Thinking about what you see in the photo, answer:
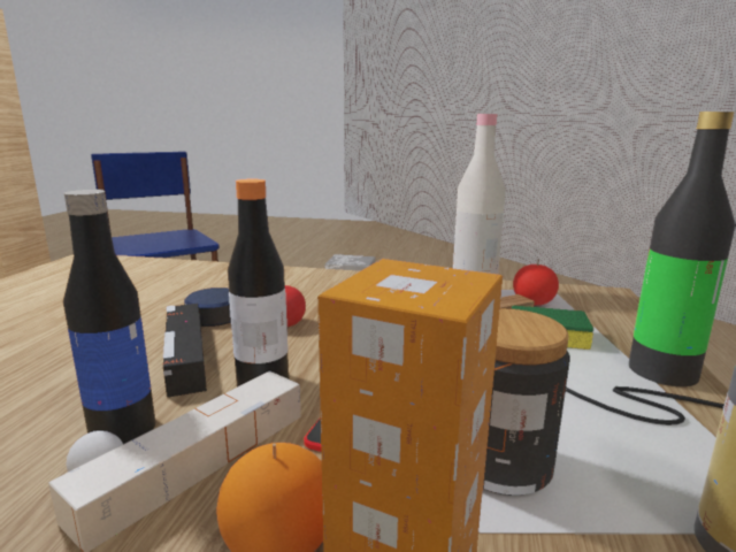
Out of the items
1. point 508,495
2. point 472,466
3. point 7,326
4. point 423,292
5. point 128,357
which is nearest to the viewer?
point 423,292

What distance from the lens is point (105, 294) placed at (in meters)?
0.42

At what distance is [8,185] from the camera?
178.8cm

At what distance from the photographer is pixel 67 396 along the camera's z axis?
541mm

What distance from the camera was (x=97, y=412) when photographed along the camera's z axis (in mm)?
445

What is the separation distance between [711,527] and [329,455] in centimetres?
28.9

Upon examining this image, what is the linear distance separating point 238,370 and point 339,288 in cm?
35.2

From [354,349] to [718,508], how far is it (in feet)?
0.98

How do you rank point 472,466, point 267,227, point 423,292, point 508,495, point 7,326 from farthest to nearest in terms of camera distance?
point 7,326, point 267,227, point 508,495, point 472,466, point 423,292

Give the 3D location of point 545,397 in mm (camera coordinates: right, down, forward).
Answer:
(133, 91, 370)

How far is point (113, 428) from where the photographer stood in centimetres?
45.0

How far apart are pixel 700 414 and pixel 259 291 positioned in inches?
18.81

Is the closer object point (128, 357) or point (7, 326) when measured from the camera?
point (128, 357)

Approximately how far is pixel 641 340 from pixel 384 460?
0.47 m

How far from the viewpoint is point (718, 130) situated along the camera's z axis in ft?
1.66

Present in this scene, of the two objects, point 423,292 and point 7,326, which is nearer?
point 423,292

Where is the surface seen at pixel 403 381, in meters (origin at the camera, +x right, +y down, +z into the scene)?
(0.015, 0.046, 0.216)

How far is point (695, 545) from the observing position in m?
0.36

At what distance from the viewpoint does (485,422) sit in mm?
271

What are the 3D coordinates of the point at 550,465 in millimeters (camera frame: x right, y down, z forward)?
(147, 152, 398)

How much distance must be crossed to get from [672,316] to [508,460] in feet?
0.98

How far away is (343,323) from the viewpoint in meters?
0.22
